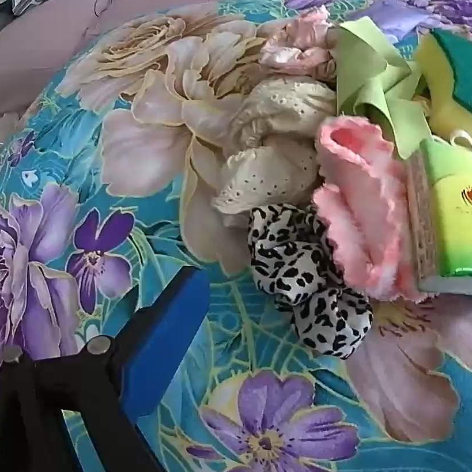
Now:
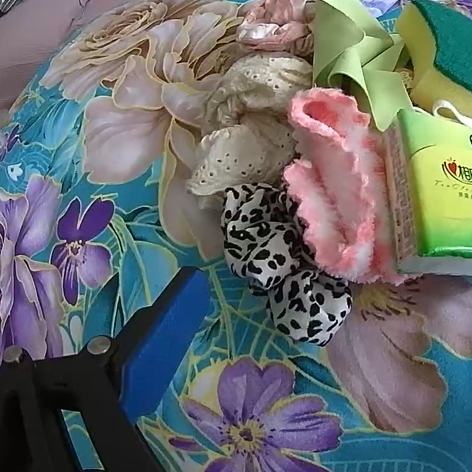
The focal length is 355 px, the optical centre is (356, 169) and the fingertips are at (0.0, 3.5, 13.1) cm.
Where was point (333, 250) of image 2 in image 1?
[361, 269]
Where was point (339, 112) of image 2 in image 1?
[365, 139]
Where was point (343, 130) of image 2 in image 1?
[368, 157]
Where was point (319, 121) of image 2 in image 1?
[346, 148]
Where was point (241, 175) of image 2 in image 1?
[267, 196]
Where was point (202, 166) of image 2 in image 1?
[229, 185]
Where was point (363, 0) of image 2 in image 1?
[381, 27]
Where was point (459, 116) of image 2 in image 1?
out of view
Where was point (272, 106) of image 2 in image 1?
[297, 130]
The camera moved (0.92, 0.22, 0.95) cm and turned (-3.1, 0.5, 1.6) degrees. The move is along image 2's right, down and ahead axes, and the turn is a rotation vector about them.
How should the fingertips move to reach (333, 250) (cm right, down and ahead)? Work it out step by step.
In image 1: (361, 269)
Lens distortion: small
Corrected for the turn = (361, 269) rotated by (3.1, -0.5, -1.6) degrees = (360, 248)
Parallax in x = 360 − 333 = 27 px
Pixels from centre = 360 − 356 = 4 px
Depth = (focal length × move right − pixels from centre × move ahead) ÷ parallax = (355 × 0.92 − 4 × 0.95) ÷ 27 = (326.6 − 3.8) ÷ 27 = 322.8 ÷ 27 = 12.0 cm
Right of the camera = (x − centre x) × depth ÷ focal length = (333 − 356) × 12.0 ÷ 355 = -0.8 cm
Down from the camera = (y − centre y) × depth ÷ focal length = (250 − 169) × 12.0 ÷ 355 = 2.7 cm
Offset = (right, down, depth) − fingertips = (-0.8, 2.7, 12.0) − (0.0, 3.5, 13.1) = (-0.8, -0.8, -1.1) cm
Is that point where the fingertips would close? yes
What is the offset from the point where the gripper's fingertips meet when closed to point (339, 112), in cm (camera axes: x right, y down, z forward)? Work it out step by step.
In image 1: (365, 139)
Lens distortion: small
Corrected for the turn = (365, 139) rotated by (3.1, -0.5, -1.6) degrees = (361, 119)
Parallax in x = 361 − 339 = 22 px
Pixels from centre = 361 − 356 = 5 px
Depth = (focal length × move right − pixels from centre × move ahead) ÷ parallax = (355 × 0.92 − 5 × 0.95) ÷ 22 = (326.6 − 4.75) ÷ 22 = 321.85 ÷ 22 = 14.6 cm
Right of the camera = (x − centre x) × depth ÷ focal length = (339 − 356) × 14.6 ÷ 355 = -0.7 cm
Down from the camera = (y − centre y) × depth ÷ focal length = (112 − 169) × 14.6 ÷ 355 = -2.3 cm
Offset = (right, down, depth) − fingertips = (-0.7, -2.3, 14.6) − (0.0, 3.5, 13.1) = (-0.7, -5.8, 1.5) cm
Is that point where the fingertips would close? no
